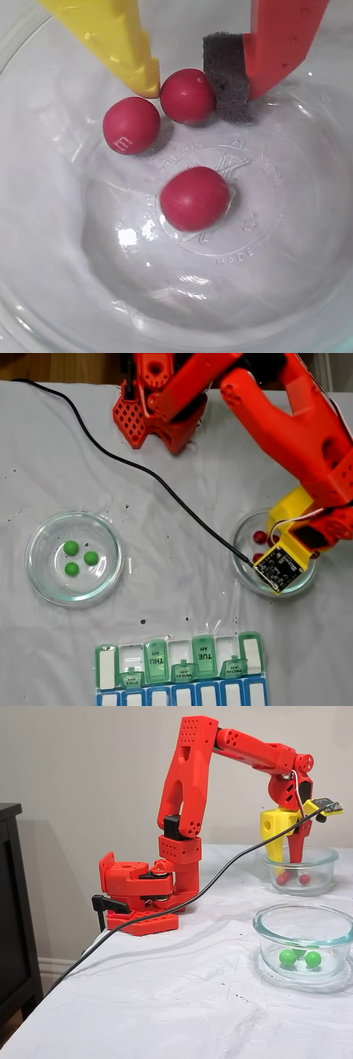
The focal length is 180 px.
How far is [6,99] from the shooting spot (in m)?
0.123

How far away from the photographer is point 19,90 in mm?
123

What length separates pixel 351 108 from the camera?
100 millimetres

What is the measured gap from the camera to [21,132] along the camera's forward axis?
12.3cm

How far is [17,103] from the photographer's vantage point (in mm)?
123

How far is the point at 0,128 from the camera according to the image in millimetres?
122
